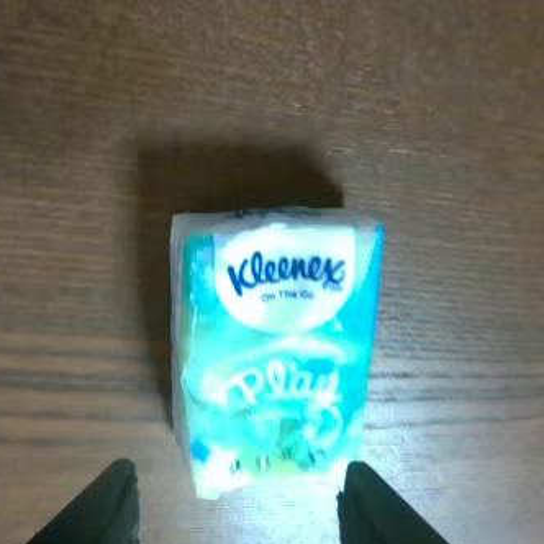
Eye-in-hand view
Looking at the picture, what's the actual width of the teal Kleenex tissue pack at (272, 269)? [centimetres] 5.1 cm
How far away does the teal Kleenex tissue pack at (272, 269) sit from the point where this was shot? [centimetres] 12.7 cm
